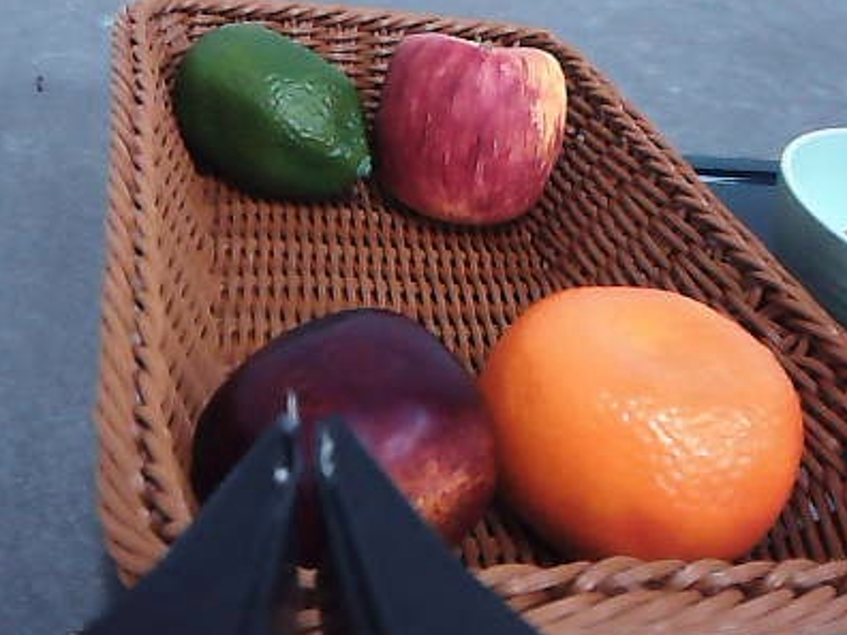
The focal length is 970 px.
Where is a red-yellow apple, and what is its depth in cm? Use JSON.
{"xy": [469, 127], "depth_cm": 34.0}
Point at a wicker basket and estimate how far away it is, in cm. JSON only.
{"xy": [247, 259], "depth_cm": 33.9}
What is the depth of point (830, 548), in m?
0.23
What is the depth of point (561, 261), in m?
0.36
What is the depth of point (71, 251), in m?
0.35
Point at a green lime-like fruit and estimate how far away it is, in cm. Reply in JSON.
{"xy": [268, 110], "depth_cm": 34.8}
